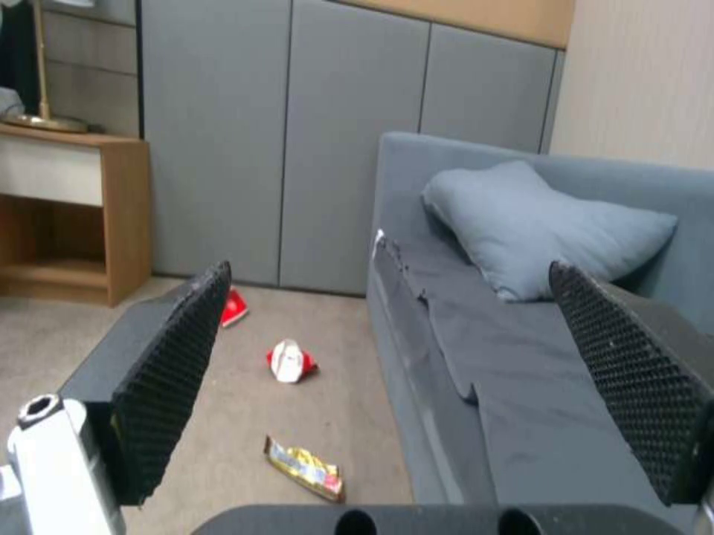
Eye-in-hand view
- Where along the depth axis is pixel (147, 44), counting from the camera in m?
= 1.4
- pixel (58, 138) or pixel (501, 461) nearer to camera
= pixel (501, 461)
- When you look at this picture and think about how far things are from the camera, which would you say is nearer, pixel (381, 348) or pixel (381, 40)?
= pixel (381, 348)
